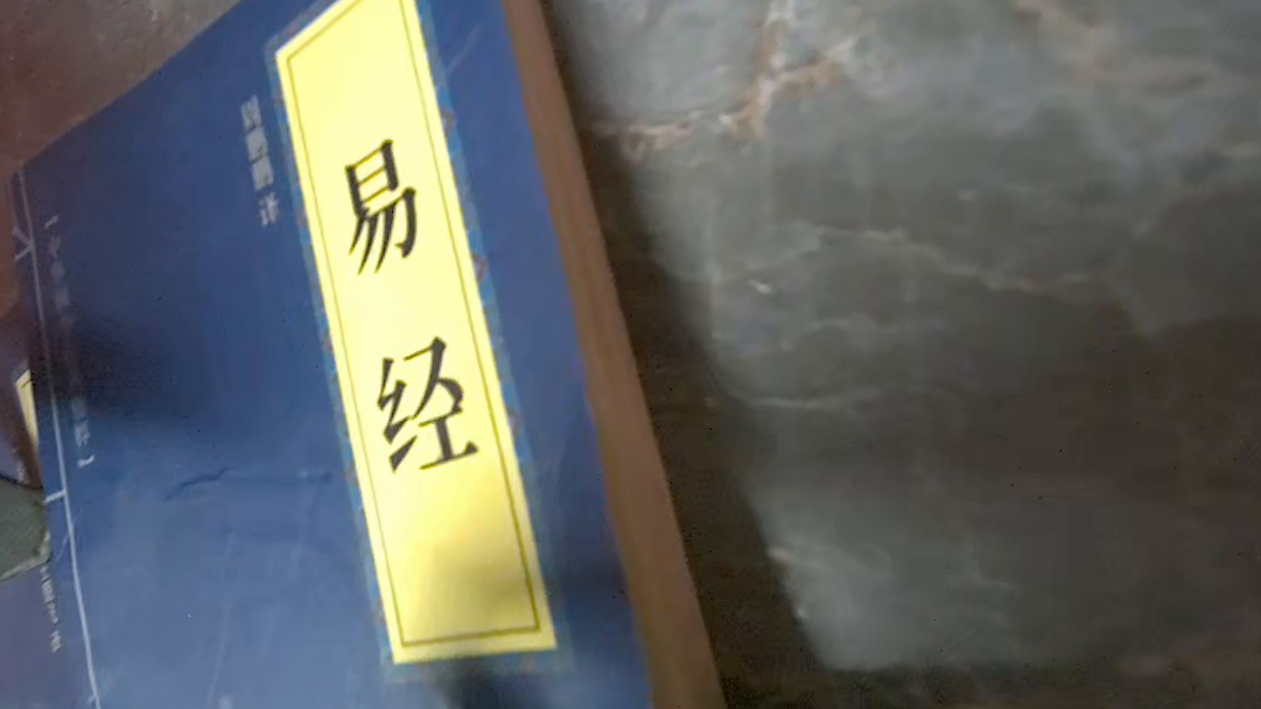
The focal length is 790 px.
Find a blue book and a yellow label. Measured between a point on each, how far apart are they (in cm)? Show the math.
Blue book: at (366, 542), depth ≈ 11.5 cm
Yellow label: at (413, 353), depth ≈ 10.9 cm
Offset across the image ≈ 2.7 cm
Depth offset = 11.5 - 10.9 = 0.6 cm
Total distance = √(offset across the image² + depth offset²) = √(2.7² + 0.6²) = 2.8 cm
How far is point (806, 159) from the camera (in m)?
0.092
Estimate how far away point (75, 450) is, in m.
0.171
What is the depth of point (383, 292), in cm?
11.3
